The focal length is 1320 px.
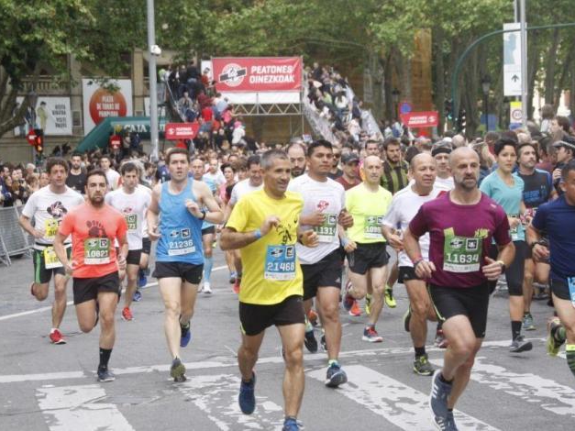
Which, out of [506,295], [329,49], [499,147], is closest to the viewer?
[499,147]

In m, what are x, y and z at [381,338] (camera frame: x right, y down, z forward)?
(0.91, 1.19, 12.74)

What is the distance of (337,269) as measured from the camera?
11201mm

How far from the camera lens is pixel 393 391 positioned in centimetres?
1000

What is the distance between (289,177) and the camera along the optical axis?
345 inches

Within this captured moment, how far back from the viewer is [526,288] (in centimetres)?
1295

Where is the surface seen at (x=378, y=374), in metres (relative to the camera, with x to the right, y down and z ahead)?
(0.74, 1.30, 10.75)

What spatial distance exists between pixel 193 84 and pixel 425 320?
29.8m

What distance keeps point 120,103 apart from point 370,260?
158ft

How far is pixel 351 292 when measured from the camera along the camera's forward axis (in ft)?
44.0

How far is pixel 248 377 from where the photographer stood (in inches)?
345

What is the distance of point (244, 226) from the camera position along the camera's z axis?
8.65 metres

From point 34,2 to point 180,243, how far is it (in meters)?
24.1

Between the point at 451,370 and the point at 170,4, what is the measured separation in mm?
34595

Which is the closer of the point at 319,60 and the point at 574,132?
the point at 574,132

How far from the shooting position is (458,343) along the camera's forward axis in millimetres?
8142

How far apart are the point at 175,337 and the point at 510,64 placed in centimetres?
2695

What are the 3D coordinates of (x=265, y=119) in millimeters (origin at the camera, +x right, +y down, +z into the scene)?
(-927, -4038, 55506)

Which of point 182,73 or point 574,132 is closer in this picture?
point 574,132

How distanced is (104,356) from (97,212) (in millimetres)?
1360

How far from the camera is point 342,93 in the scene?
4399 cm

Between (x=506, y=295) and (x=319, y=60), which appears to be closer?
(x=506, y=295)

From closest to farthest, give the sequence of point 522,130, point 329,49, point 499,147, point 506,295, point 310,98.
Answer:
point 499,147 < point 506,295 < point 522,130 < point 310,98 < point 329,49
